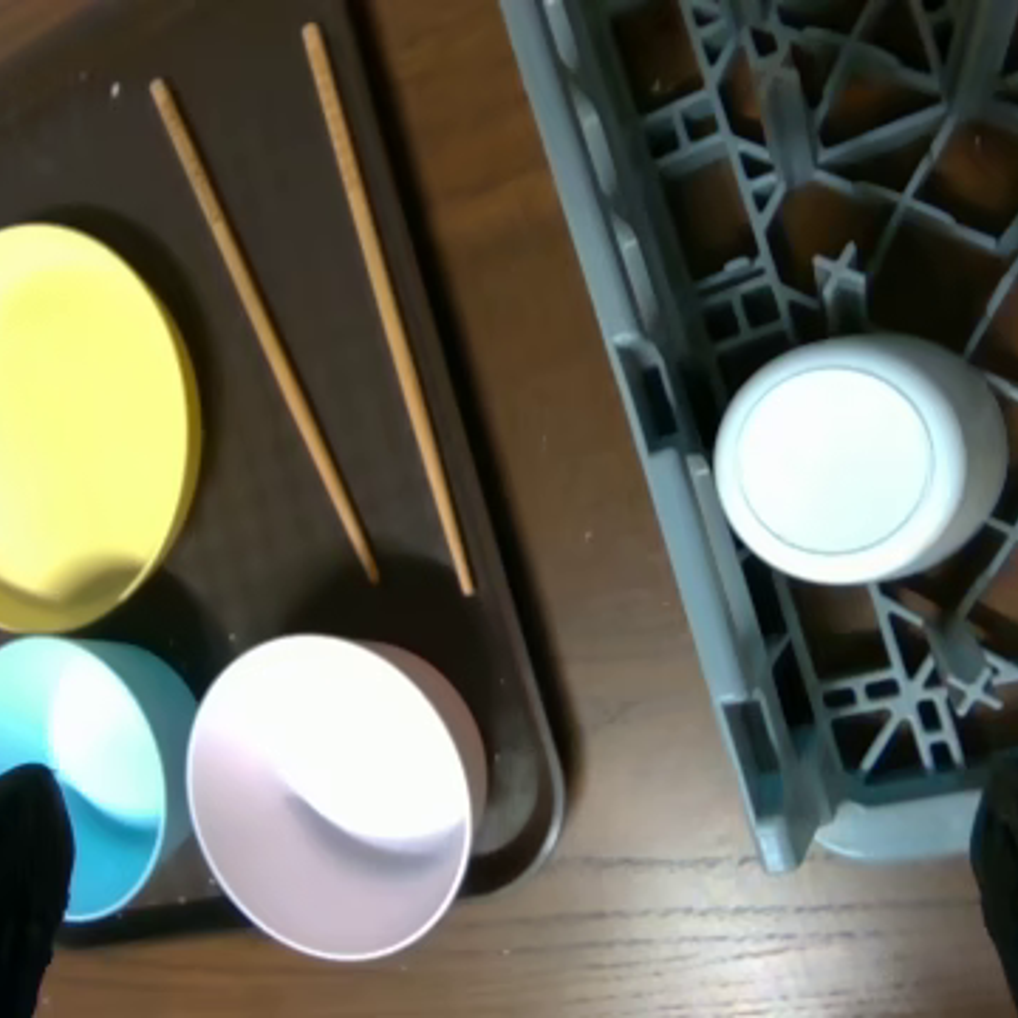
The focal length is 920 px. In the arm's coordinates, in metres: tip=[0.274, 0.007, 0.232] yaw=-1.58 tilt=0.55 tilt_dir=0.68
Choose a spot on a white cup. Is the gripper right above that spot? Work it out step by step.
White cup: at (861, 451)
Where the gripper would land: (714, 638)
Error right in the picture ≈ 0.034 m
Error up in the picture ≈ 0.046 m
Picture right, in the arm's axes = (cos(yaw), sin(yaw)) = (cos(-1.58), sin(-1.58)) = (-0.009, -1.000)
Picture up, in the arm's axes = (-sin(yaw), cos(yaw)) = (1.000, -0.009)
Move = error right × picture right + error up × picture up = 0.034 × (-0.009, -1.000) + 0.046 × (1.000, -0.009) = (0.046, -0.034) m
Target = tip + move = (0.274, 0.007) + (0.046, -0.034) = (0.320, -0.027) m
Length of the move = √(0.046² + (-0.034)²) = 0.057 m
Lined up (within 0.02 m)? 0.057 ≥ 0.02, so no
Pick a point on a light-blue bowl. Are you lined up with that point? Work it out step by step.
Light-blue bowl: at (74, 705)
Where the gripper would land: (714, 638)
Error right in the picture ≈ -0.300 m
Error up in the picture ≈ -0.063 m
Picture right, in the arm's axes = (cos(yaw), sin(yaw)) = (cos(-1.58), sin(-1.58)) = (-0.009, -1.000)
Picture up, in the arm's axes = (-sin(yaw), cos(yaw)) = (1.000, -0.009)
Move = error right × picture right + error up × picture up = -0.300 × (-0.009, -1.000) + (-0.063) × (1.000, -0.009) = (-0.060, 0.301) m
Target = tip + move = (0.274, 0.007) + (-0.060, 0.301) = (0.214, 0.308) m
Length of the move = √((-0.060)² + 0.301²) = 0.307 m
Lined up (within 0.02 m)? 0.307 ≥ 0.02, so no
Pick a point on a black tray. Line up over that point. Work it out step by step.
Black tray: at (43, 151)
Where the gripper would land: (714, 638)
Error right in the picture ≈ -0.325 m
Error up in the picture ≈ 0.195 m
Picture right, in the arm's axes = (cos(yaw), sin(yaw)) = (cos(-1.58), sin(-1.58)) = (-0.009, -1.000)
Picture up, in the arm's axes = (-sin(yaw), cos(yaw)) = (1.000, -0.009)
Move = error right × picture right + error up × picture up = -0.325 × (-0.009, -1.000) + 0.195 × (1.000, -0.009) = (0.198, 0.323) m
Target = tip + move = (0.274, 0.007) + (0.198, 0.323) = (0.472, 0.330) m
Length of the move = √(0.198² + 0.323²) = 0.379 m
Lined up before moving (within 0.02 m)? 0.379 ≥ 0.02, so no
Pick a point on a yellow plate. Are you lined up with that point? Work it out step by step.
Yellow plate: at (43, 391)
Where the gripper would land: (714, 638)
Error right in the picture ≈ -0.326 m
Error up in the picture ≈ 0.082 m
Picture right, in the arm's axes = (cos(yaw), sin(yaw)) = (cos(-1.58), sin(-1.58)) = (-0.009, -1.000)
Picture up, in the arm's axes = (-sin(yaw), cos(yaw)) = (1.000, -0.009)
Move = error right × picture right + error up × picture up = -0.326 × (-0.009, -1.000) + 0.082 × (1.000, -0.009) = (0.085, 0.325) m
Target = tip + move = (0.274, 0.007) + (0.085, 0.325) = (0.359, 0.332) m
Length of the move = √(0.085² + 0.325²) = 0.336 m
Lined up (within 0.02 m)? 0.336 ≥ 0.02, so no
